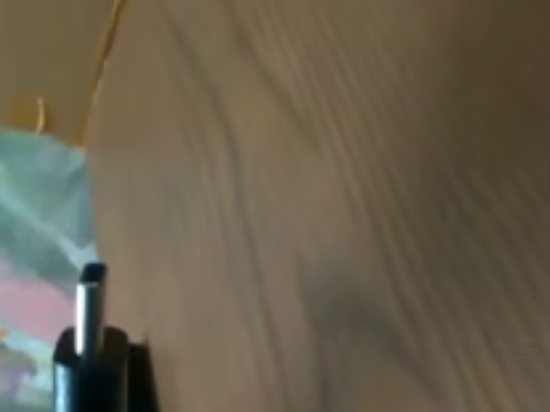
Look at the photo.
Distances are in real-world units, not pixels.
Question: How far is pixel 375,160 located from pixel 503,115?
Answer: around 7 centimetres

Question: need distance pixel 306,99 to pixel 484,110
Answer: around 13 centimetres

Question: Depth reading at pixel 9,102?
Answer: around 82 centimetres

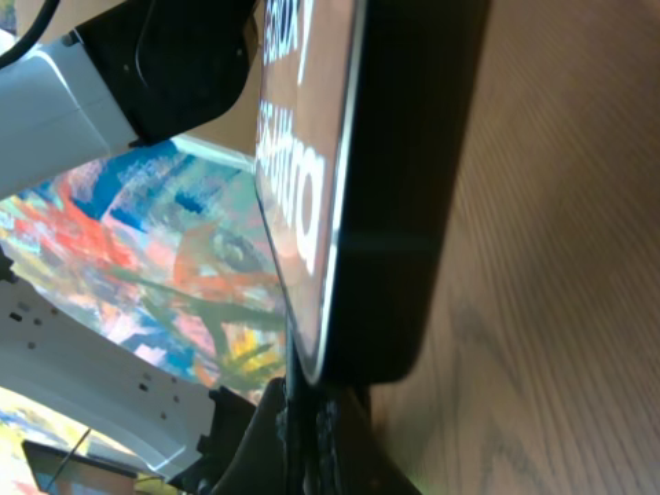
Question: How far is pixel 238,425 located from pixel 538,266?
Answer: around 26 centimetres

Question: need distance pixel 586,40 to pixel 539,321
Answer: around 19 centimetres

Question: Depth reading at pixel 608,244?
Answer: around 25 centimetres

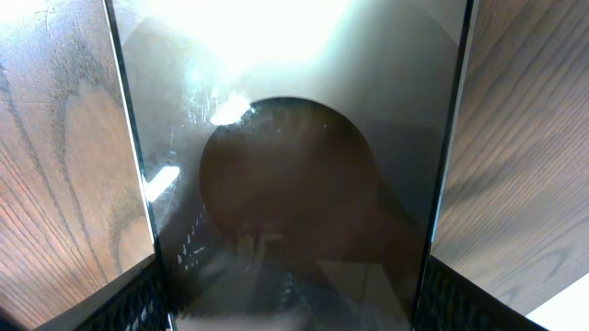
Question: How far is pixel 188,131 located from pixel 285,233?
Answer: around 4 centimetres

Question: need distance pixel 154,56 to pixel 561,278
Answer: around 58 centimetres

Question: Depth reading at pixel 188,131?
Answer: around 8 centimetres

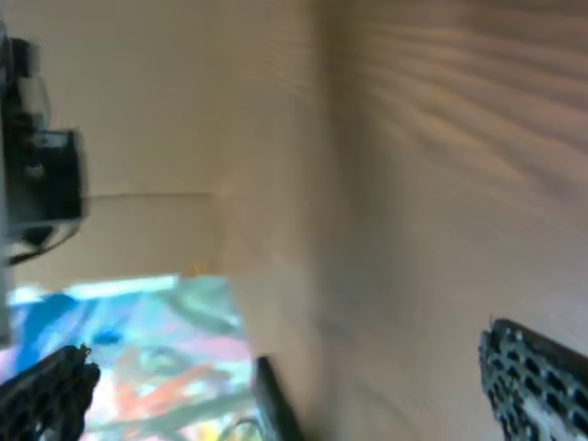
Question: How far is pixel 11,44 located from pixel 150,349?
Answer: around 87 centimetres

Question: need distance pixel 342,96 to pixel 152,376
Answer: around 93 centimetres

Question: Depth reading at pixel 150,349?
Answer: around 97 centimetres

